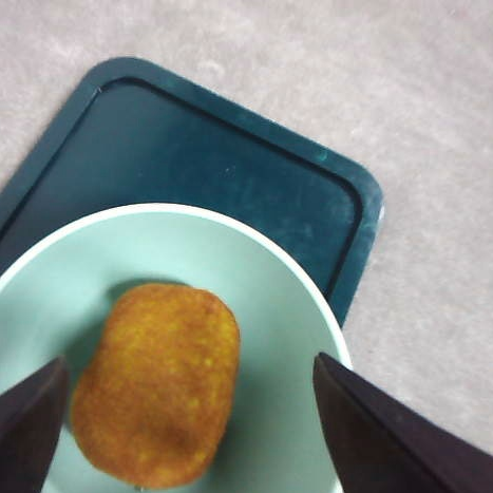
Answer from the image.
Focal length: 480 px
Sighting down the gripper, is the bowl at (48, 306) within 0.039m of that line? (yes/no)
no
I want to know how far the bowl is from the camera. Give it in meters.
About 0.176m from the camera.
